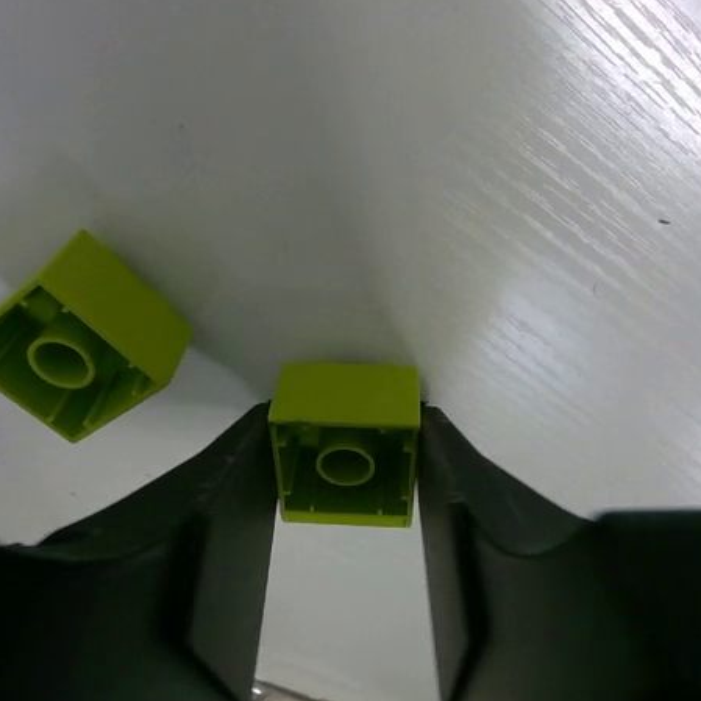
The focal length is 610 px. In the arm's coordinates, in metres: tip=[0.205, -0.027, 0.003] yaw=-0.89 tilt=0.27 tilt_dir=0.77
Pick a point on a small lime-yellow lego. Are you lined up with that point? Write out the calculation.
Small lime-yellow lego: at (345, 442)
Where the gripper would land: (346, 416)
Gap right in the image ≈ 0.001 m
Gap up in the image ≈ 0.006 m, ignoring height (the point only appears below the landing spot because of the viewpoint)
Image right, in the arm's axes = (cos(yaw), sin(yaw)) = (cos(-0.89), sin(-0.89)) = (0.629, -0.777)
Image up, in the arm's axes = (-sin(yaw), cos(yaw)) = (0.777, 0.629)
Move = gap right × image right + gap up × image up = 0.001 × (0.629, -0.777) + 0.006 × (0.777, 0.629) = (0.005, 0.003) m
New position = tip + move = (0.205, -0.027) + (0.005, 0.003) = (0.210, -0.024) m
Length of the move = √(0.005² + 0.003²) = 0.006 m
Lined up (within 0.02 m)? 0.006 < 0.02, so yes
